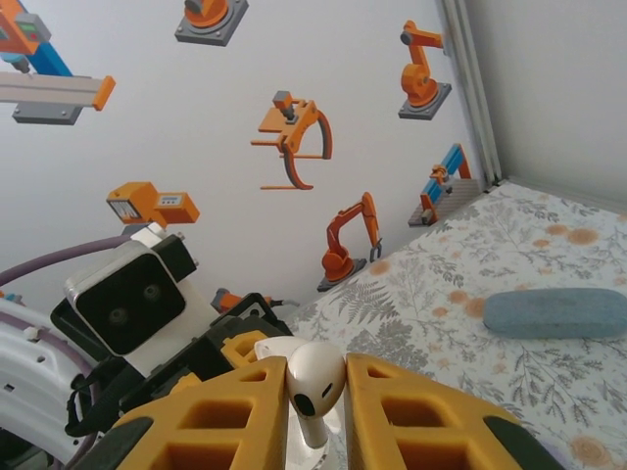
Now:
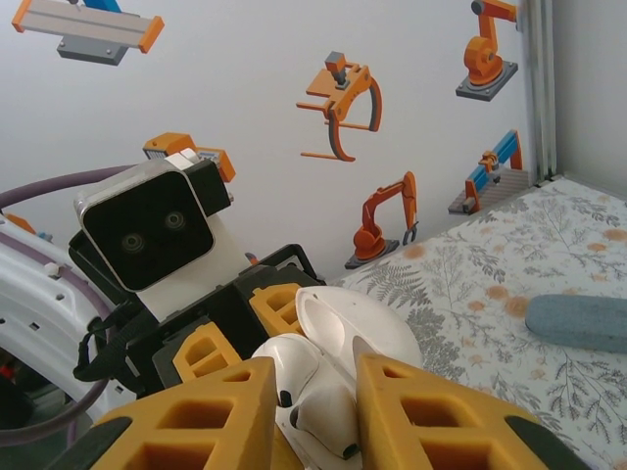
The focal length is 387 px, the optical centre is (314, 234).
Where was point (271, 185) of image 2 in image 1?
[236, 220]
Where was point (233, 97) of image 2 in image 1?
[189, 142]
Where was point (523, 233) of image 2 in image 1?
[476, 238]
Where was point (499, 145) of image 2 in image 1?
[446, 158]
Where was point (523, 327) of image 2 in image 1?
[483, 326]
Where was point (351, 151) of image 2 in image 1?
[308, 179]
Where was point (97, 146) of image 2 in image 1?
[60, 203]
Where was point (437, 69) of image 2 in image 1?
[378, 96]
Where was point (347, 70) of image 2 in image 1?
[294, 105]
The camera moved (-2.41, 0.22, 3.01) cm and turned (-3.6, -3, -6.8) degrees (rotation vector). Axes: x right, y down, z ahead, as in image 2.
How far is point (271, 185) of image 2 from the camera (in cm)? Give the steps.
In image 1: (236, 220)
Lens distortion: small
Without the rotation = (236, 220) rotated by (3.6, 3, 6.8) degrees = (260, 188)
Parallax in x = 260 - 271 = -11 px
Pixels from centre = 260 - 314 = -54 px
Depth = (focal length * move right - pixels from centre * move ahead) / parallax = (387 * (-2.41) - (-54) * 3.01) / (-11) = (-932.67 - (-162.54)) / (-11) = -770.13 / (-11) = 70.0 cm
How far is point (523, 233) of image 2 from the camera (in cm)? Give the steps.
In image 1: (476, 238)
Lens distortion: small
Without the rotation = (476, 238) rotated by (3.6, 3, 6.8) degrees = (500, 234)
Parallax in x = 500 - 523 = -23 px
Pixels from centre = 500 - 314 = 186 px
Depth = (focal length * move right - pixels from centre * move ahead) / parallax = (387 * (-2.41) - 186 * 3.01) / (-23) = (-932.67 - 559.86) / (-23) = -1492.53 / (-23) = 64.9 cm
